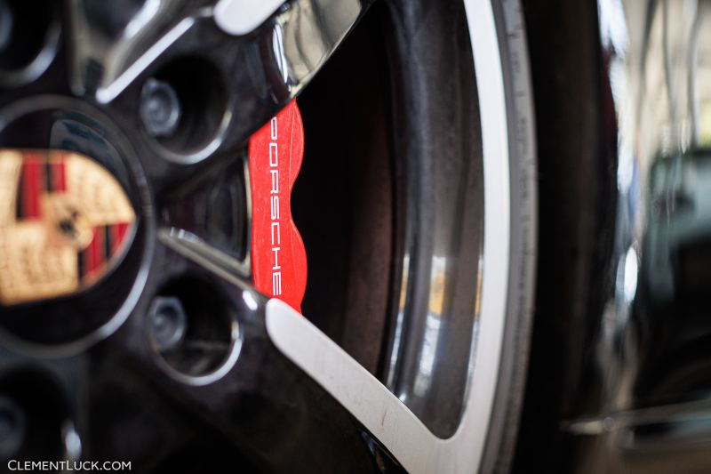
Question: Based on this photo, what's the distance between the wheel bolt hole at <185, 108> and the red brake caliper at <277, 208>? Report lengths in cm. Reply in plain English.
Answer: Estimated: 6.5 cm.

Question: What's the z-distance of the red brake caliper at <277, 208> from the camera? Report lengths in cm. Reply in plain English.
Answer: Depth: 45.2 cm.

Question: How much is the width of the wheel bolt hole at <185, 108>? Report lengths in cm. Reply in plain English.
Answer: 3.6 cm or so.

